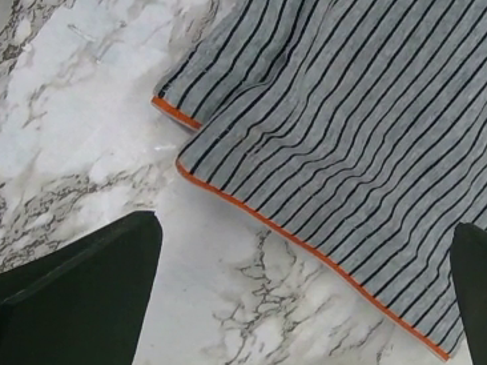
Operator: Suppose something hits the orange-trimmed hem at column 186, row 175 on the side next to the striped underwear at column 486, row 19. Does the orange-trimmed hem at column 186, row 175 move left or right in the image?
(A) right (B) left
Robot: (B) left
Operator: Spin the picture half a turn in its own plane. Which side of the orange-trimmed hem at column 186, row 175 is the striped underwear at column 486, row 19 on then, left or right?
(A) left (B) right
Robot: (A) left
